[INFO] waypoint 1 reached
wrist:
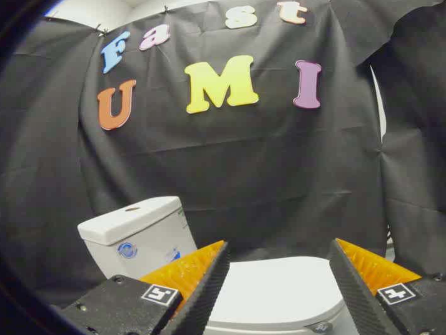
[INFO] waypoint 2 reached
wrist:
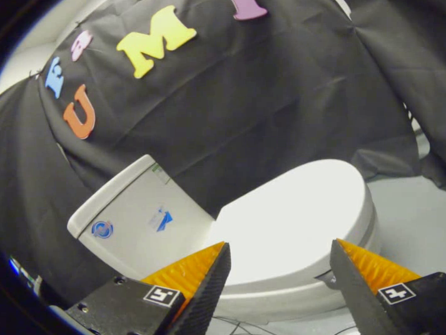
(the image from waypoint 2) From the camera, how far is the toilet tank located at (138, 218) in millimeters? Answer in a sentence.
The camera is 472 mm from the toilet tank located at (138, 218).
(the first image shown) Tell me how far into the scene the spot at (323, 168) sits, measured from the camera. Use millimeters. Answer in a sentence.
It's roughly 994 mm from the lens.
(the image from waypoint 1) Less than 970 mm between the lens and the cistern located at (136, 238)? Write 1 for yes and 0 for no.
1
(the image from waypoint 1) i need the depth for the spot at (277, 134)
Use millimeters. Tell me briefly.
Roughly 1007 mm from the viewpoint.
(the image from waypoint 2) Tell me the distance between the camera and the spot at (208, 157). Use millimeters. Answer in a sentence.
The depth is 1105 mm.
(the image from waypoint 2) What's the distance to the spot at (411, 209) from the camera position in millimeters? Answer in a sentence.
That's 539 mm.
